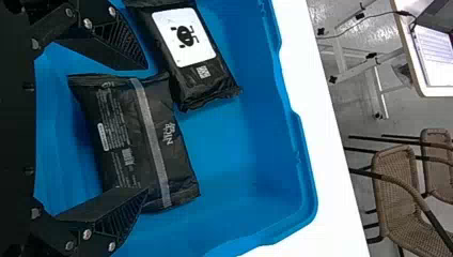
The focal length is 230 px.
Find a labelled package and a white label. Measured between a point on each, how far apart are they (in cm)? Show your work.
Labelled package: pixel (126, 104), depth ≈ 21.2 cm
White label: pixel (182, 29), depth ≈ 26.5 cm
Difference in the image plane ≈ 10.0 cm
Depth difference = 26.5 - 21.2 = 5.3 cm
Distance = √(difference in the image plane² + depth difference²) = √(10.0² + 5.3²) = 11.3 cm
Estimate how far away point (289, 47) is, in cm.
40.2
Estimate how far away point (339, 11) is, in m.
2.047
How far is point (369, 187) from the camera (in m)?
1.751
